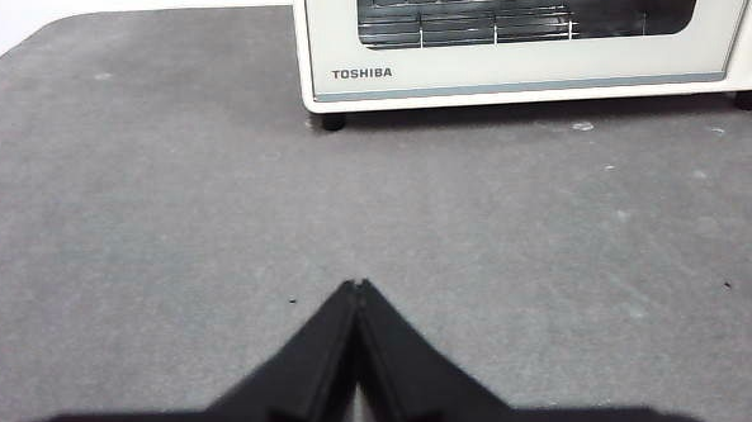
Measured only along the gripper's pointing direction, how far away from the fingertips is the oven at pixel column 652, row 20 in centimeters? 29.5
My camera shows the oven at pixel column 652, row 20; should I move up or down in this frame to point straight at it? up
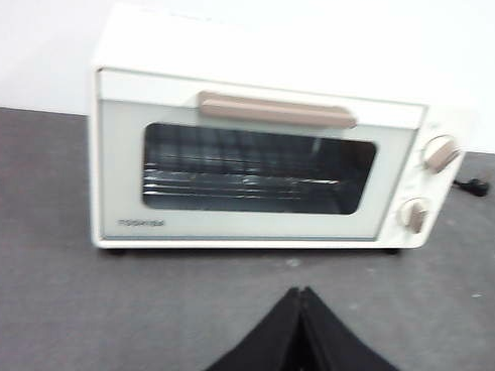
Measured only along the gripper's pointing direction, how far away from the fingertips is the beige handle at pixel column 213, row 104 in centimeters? 25.8
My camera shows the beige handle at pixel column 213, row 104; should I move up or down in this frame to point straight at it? up
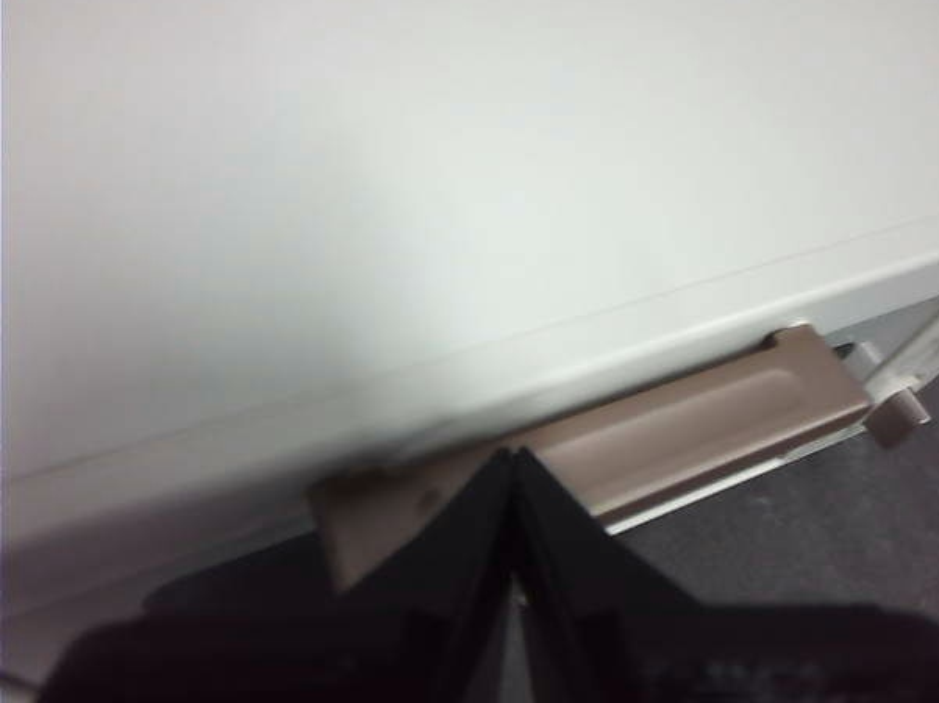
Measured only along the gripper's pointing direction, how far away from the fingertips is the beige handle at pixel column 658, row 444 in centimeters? 3.8
